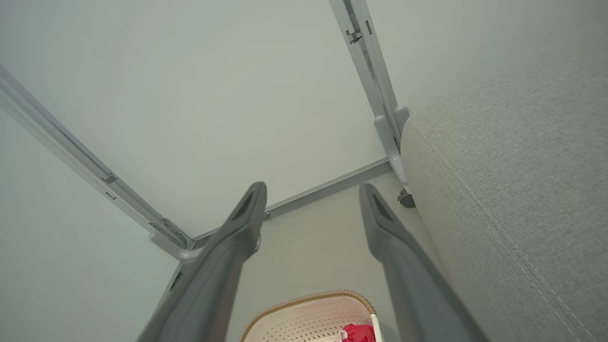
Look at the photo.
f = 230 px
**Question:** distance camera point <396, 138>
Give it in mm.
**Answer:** 773 millimetres

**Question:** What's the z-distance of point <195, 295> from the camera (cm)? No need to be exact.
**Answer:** 6 centimetres

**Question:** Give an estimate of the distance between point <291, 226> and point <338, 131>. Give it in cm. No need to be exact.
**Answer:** 41 centimetres

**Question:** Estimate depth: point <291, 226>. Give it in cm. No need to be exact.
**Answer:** 92 centimetres

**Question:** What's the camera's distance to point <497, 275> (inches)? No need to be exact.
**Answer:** 9 inches

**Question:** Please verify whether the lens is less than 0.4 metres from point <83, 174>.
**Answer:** No

